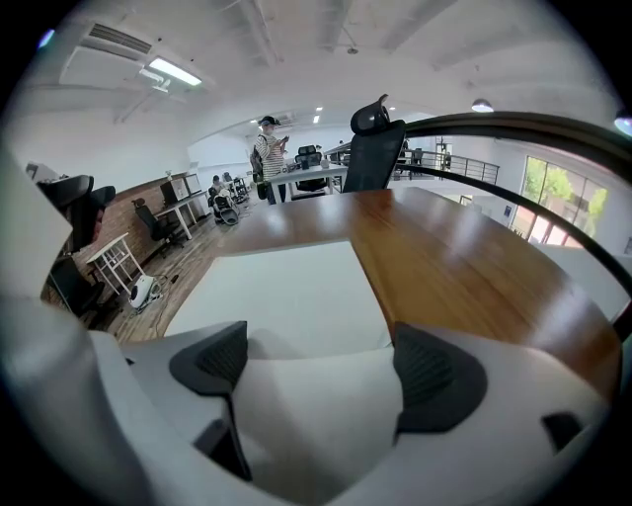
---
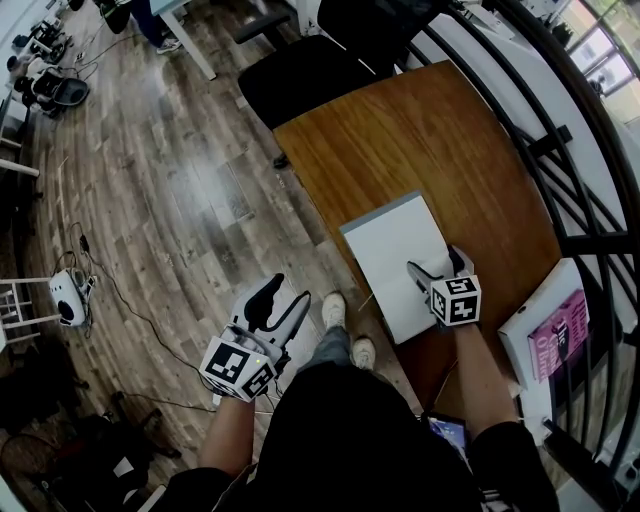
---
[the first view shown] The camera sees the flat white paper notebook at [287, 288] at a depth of 0.156 meters.
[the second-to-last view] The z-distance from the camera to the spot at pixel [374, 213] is 0.301 meters.
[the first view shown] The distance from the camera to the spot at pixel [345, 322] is 0.113 meters.
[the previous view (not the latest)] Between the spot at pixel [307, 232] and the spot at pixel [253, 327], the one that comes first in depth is the spot at pixel [253, 327].
